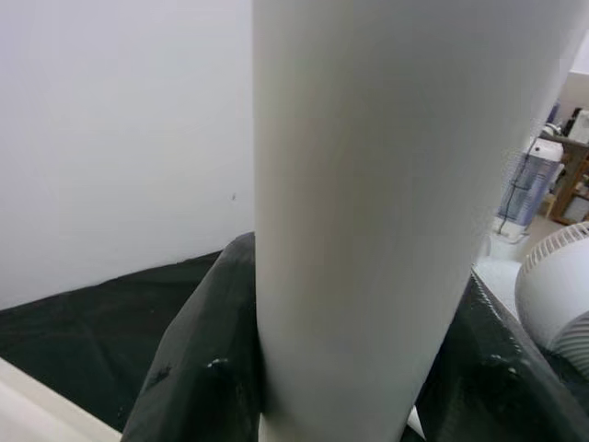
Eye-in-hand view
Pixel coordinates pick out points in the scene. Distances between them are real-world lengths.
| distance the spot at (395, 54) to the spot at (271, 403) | 5.9cm |
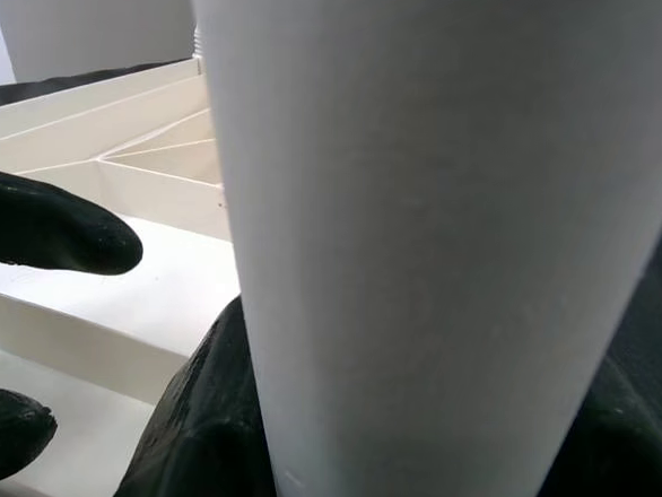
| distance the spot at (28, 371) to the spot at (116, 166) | 15.3cm |
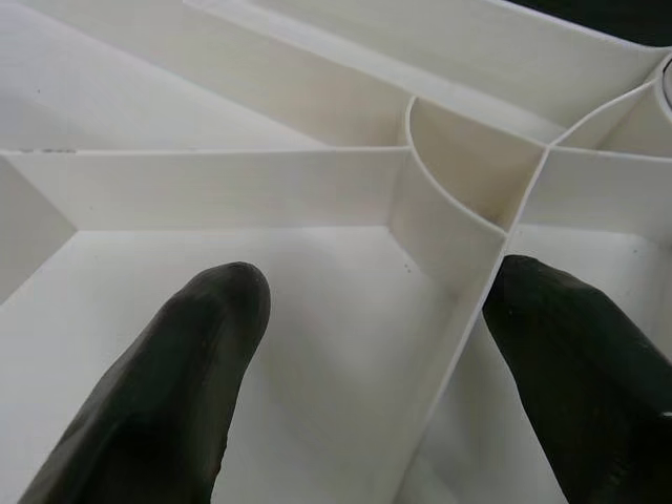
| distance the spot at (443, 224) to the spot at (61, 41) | 19.8cm |
